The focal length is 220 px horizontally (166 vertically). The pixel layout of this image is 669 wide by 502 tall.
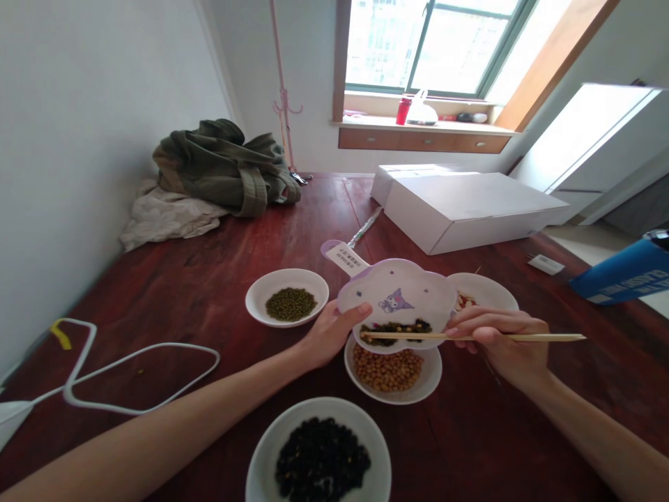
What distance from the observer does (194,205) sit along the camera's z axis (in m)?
0.501

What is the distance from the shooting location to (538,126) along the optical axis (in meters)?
1.581

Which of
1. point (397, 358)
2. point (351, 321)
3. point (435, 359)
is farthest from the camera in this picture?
point (397, 358)

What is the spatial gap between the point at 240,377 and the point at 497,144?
264.9cm

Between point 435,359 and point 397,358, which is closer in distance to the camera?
point 435,359

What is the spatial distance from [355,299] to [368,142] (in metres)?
1.835

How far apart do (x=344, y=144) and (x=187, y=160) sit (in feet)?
4.766

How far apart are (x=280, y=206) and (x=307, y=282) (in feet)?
1.135

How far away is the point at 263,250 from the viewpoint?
481 millimetres

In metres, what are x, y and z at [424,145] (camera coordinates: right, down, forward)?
(0.767, -1.182, 1.795)

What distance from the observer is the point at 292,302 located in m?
0.368

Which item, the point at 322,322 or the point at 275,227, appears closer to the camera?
the point at 322,322

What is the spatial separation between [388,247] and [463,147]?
2092 mm

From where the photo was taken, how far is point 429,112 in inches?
63.66

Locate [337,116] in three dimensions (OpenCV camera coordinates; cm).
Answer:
(2.1, -122.4, 148.8)

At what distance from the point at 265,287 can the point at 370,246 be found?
0.256 meters

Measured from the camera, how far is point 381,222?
22.58 inches

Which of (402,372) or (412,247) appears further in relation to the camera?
(412,247)

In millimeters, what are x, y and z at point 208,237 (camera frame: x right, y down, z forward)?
(-277, -40, 507)

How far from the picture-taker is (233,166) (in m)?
0.562

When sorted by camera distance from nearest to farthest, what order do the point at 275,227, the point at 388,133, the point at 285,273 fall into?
the point at 285,273
the point at 275,227
the point at 388,133

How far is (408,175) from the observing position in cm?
55.9

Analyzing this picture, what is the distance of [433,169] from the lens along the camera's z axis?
600 millimetres
